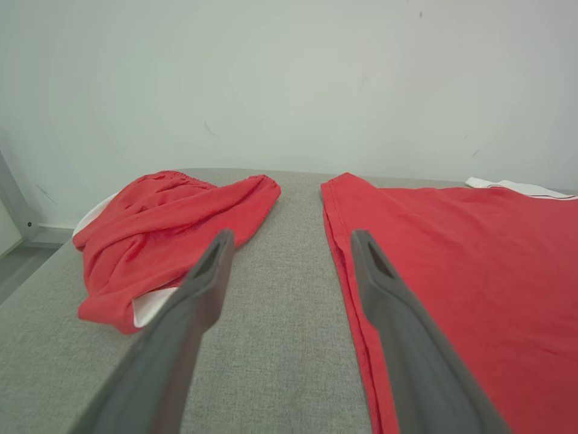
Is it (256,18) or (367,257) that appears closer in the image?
(367,257)

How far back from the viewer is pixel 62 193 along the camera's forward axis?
722mm

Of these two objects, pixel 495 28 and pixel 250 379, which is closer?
pixel 250 379

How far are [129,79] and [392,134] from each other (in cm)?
54.0

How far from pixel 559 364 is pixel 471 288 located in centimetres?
7.5

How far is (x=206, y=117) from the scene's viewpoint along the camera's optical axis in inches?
23.63

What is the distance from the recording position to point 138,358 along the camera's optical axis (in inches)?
2.42

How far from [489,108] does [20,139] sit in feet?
3.358

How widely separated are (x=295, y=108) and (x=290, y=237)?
14.17 inches

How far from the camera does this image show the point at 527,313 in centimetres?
23.4

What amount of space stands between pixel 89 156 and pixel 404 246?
0.706 m

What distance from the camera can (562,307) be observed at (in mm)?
238

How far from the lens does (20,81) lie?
58.1 cm

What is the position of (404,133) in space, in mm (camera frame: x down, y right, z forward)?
(-171, 235, 594)

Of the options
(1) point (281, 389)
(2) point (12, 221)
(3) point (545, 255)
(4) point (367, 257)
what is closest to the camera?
(4) point (367, 257)

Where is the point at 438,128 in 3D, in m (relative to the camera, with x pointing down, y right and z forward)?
(-0.179, 0.302, 0.586)

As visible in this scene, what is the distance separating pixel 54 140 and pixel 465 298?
0.830 metres

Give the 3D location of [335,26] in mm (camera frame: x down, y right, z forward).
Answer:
(-335, 80, 499)

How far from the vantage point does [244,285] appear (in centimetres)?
25.5

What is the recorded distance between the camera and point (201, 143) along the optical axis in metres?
0.630

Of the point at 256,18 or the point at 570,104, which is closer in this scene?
the point at 256,18

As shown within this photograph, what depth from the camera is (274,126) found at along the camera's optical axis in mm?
600

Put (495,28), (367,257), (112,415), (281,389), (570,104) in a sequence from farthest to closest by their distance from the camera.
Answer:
(570,104) → (495,28) → (281,389) → (367,257) → (112,415)
